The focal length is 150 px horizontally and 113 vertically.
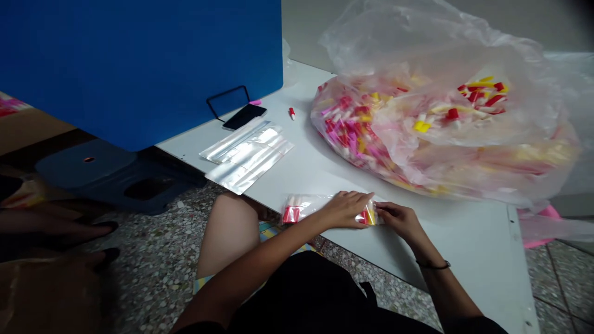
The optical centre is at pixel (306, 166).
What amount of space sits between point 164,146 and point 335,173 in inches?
19.29

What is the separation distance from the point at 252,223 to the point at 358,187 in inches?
11.87

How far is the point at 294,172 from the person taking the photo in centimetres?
39.4

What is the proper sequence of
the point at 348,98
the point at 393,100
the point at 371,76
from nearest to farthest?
the point at 393,100
the point at 348,98
the point at 371,76

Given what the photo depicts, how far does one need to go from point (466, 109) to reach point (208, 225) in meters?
0.704

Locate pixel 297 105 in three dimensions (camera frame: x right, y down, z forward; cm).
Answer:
(-3.4, -32.4, 58.4)

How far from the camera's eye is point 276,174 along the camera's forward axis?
0.381m

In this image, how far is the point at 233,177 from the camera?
34.6 centimetres

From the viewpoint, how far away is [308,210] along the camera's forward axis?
0.338 meters

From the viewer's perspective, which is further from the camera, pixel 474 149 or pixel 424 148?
pixel 424 148

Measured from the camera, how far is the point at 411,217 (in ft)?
0.959

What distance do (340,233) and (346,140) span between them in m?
0.296

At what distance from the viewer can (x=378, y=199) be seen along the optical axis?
0.386 metres

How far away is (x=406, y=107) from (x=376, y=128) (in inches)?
5.57

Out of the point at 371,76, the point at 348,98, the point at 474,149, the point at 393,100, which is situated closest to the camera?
the point at 474,149

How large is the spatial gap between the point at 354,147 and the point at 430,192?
0.227 meters

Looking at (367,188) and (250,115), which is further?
(250,115)

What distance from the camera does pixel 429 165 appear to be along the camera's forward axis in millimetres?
337

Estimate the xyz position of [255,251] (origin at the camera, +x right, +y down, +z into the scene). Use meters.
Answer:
(-0.083, 0.187, 0.241)

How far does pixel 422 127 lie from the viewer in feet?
1.076

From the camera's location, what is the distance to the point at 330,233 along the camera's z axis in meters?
0.326

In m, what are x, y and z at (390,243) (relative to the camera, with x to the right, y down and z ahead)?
(0.189, 0.230, 0.327)
